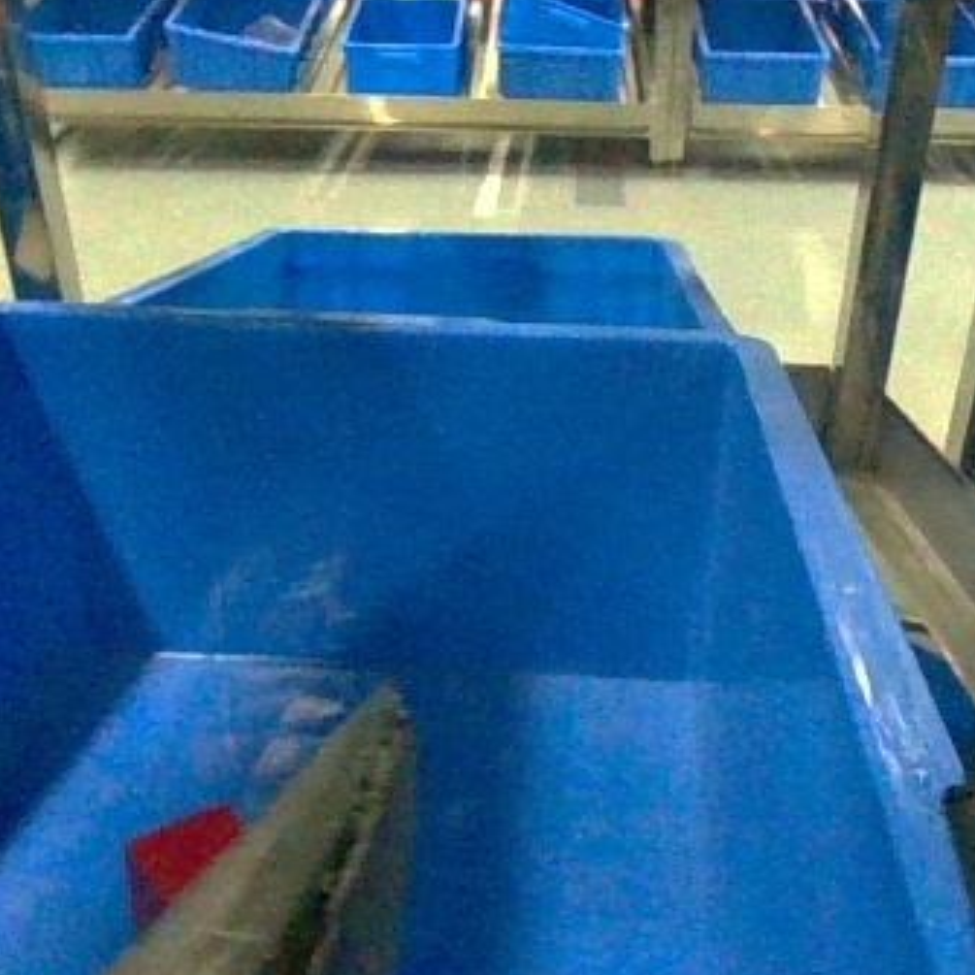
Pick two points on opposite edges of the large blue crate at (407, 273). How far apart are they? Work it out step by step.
True size ≈ 33.3 cm
Edges: (191, 265), (703, 285)
Size in the image = √((703 − 191)² + (285 − 265)²) = 512 px
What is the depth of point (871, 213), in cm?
90.3
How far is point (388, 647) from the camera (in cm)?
56.6
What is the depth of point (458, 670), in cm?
56.4
